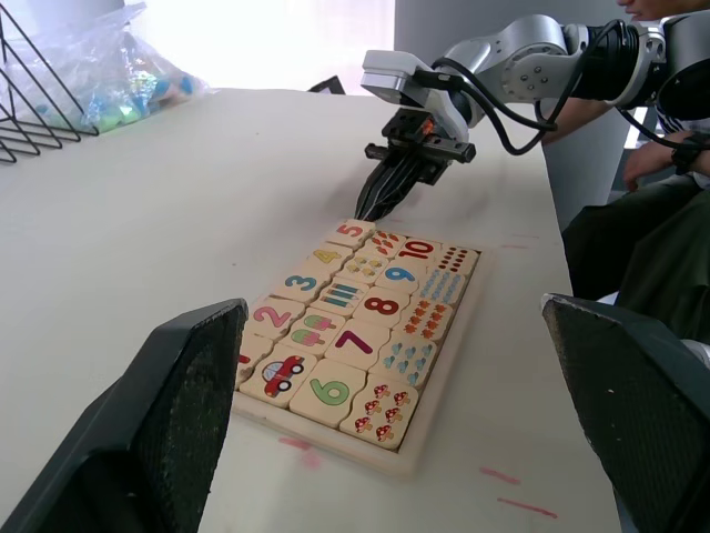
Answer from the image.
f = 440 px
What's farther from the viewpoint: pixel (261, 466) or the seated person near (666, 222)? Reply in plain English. The seated person near (666, 222) is the farther one.
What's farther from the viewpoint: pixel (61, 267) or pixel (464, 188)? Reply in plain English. Pixel (464, 188) is the farther one.
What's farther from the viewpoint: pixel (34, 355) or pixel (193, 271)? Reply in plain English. Pixel (193, 271) is the farther one.
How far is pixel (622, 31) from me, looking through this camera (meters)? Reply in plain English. Roughly 0.348 m from the viewpoint.
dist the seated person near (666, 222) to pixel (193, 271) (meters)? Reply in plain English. It's about 0.887 m.
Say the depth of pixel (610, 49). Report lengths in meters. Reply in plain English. 0.348 m from the camera.
